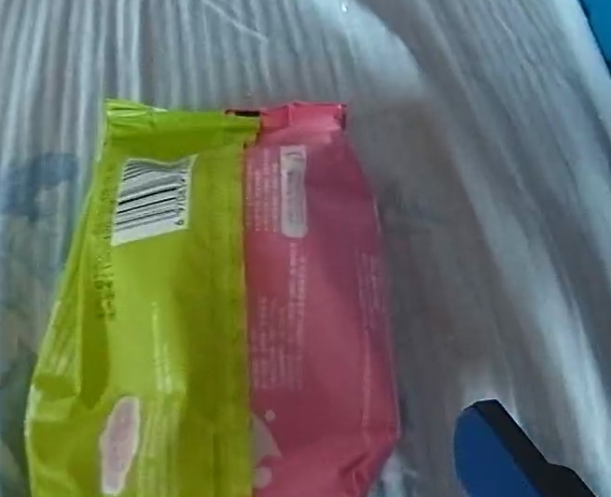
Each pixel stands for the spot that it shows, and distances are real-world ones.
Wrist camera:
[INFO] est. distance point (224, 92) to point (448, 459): 17.0 centimeters
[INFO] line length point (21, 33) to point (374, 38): 17.2 centimeters
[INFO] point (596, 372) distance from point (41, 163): 23.8 centimeters
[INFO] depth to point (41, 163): 21.3 centimeters
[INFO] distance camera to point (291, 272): 16.1 centimeters
